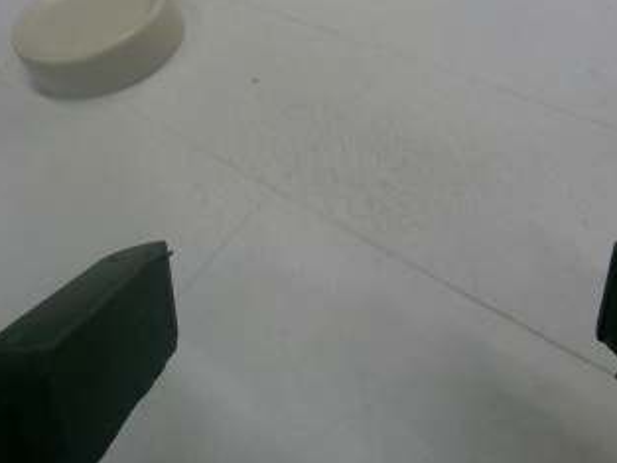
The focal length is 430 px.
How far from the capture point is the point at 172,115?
0.206 metres

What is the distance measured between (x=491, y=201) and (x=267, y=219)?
8.5 cm

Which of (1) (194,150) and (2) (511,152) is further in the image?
(1) (194,150)

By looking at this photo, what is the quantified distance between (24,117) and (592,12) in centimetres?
28.4

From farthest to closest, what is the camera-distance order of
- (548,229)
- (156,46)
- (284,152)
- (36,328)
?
(156,46) → (284,152) → (548,229) → (36,328)

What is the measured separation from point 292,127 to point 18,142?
135 mm

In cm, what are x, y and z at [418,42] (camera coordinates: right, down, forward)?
(5.4, -9.2, 20.3)

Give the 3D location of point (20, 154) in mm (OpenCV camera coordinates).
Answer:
(-134, -36, 212)

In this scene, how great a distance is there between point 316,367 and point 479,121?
0.119 metres

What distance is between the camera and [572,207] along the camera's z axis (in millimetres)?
146

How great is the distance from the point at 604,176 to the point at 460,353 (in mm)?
89

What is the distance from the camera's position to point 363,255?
152 millimetres

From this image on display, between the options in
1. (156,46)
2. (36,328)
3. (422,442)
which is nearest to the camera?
(36,328)

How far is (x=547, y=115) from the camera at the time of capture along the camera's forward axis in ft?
0.553

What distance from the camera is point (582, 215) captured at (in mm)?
144

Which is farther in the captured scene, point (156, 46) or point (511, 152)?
point (156, 46)

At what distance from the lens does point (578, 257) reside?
5.41 inches

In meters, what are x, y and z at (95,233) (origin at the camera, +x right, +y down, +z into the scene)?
(-0.085, 0.001, 0.180)

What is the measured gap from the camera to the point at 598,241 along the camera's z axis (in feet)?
0.455

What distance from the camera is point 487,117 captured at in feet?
0.569

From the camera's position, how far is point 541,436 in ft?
0.376

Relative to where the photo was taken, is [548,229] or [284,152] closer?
[548,229]

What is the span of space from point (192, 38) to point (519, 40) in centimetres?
16.8
